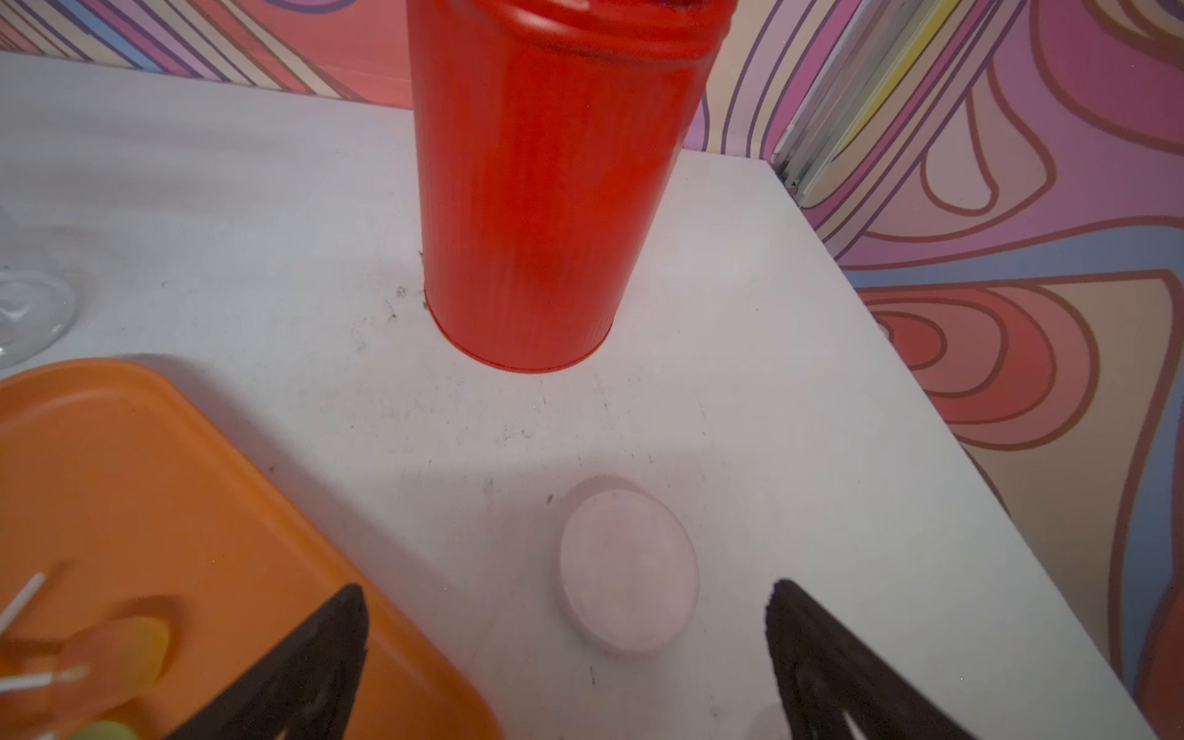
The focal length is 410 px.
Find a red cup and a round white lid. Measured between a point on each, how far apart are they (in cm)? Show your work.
Red cup: at (544, 191), depth ≈ 13.3 cm
Round white lid: at (628, 563), depth ≈ 15.6 cm
Gap across the image ≈ 12.5 cm
Depth gap = 15.6 − 13.3 = 2.3 cm
Distance = √(gap across the image² + depth gap²) = √(12.5² + 2.3²) = 12.7 cm
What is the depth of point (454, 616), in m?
0.146
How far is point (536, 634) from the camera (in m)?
0.148
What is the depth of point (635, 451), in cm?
19.8
